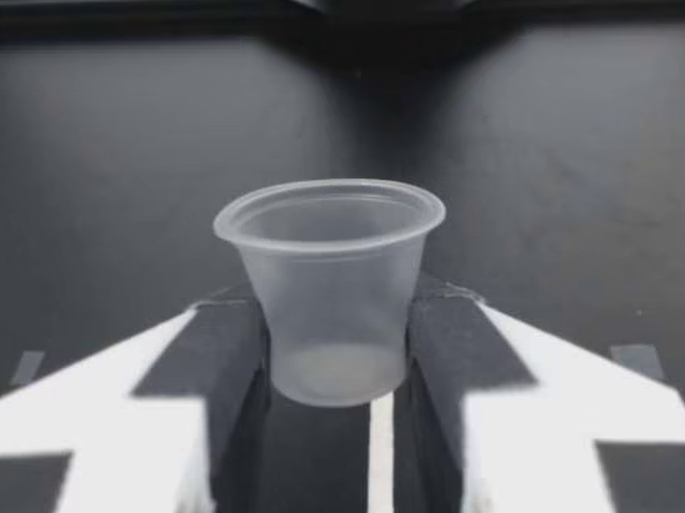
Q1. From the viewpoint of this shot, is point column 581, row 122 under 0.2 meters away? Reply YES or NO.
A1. NO.

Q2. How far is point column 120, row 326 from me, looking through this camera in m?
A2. 0.36 meters.

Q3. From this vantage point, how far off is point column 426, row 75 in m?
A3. 0.49 meters.

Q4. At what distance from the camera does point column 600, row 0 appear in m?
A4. 0.55 meters.

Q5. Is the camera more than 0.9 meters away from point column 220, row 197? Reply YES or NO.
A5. NO.

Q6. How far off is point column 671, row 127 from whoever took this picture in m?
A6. 0.43 meters.

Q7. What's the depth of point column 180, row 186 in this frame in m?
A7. 0.43 meters.

